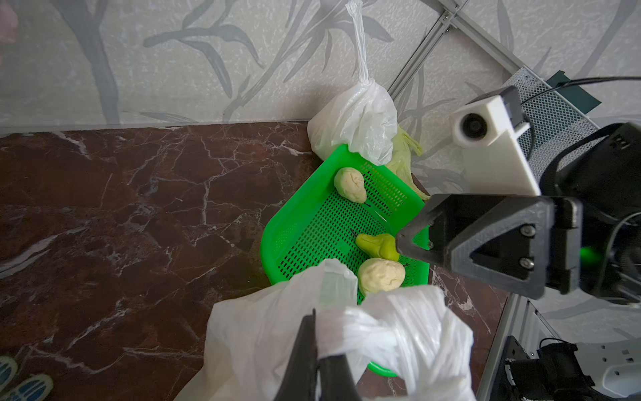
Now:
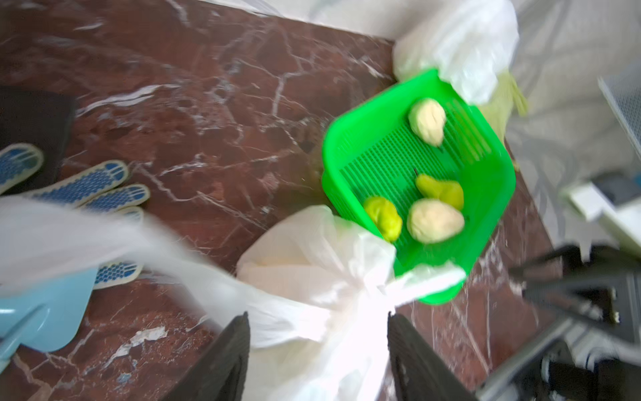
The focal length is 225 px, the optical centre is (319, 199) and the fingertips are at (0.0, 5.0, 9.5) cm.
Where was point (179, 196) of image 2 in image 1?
[97, 367]
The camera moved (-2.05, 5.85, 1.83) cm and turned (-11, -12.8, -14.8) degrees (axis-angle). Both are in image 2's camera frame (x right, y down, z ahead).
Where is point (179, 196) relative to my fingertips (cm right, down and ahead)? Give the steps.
Match in image 1: (97, 367)
Lens distortion: small, but non-square pixels can throw off triangulation
Depth by eye ≈ 28.9 cm
Right of the camera = (x − centre x) × depth ÷ focal length = (179 − 319) × 28.9 ÷ 225 = -18.0 cm
Down from the camera = (y − centre y) × depth ÷ focal length = (196 − 199) × 28.9 ÷ 225 = -0.4 cm
From the fingertips = (right, down, depth) − fingertips = (-18.0, -0.4, 28.9) − (0.0, 5.0, 9.5) = (-18.0, -5.4, 19.4) cm
Would closing now pinch that exact spot? no
